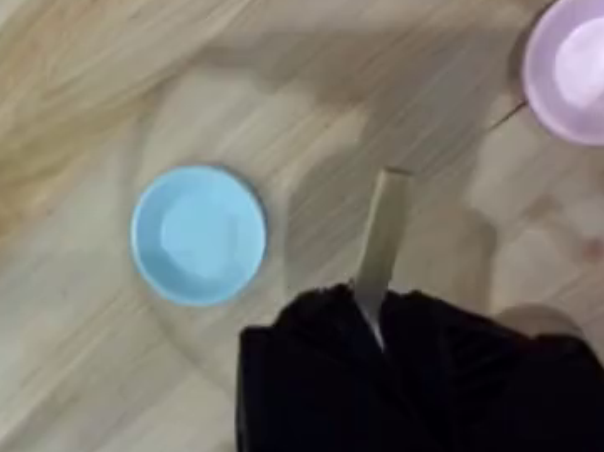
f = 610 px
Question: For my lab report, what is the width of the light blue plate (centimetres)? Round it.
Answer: 8

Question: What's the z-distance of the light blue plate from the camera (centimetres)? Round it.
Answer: 36

